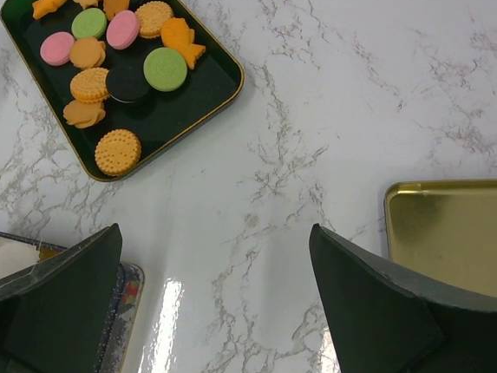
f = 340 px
**Question:** Before the grasp: does the green cookie at (164, 62) fit within a 10 centimeters grip aperture? Answer yes or no.
**Answer:** yes

**Question:** Which is farther out, the green cookie at (164, 62) or the glossy gold metal tin at (441, 222)?
**Answer:** The green cookie is the more distant one.

**Question:** Find the depth of the orange fish at (178, 36). Report lengths in cm. No need to be exact.
**Answer:** Maybe 36 centimeters.

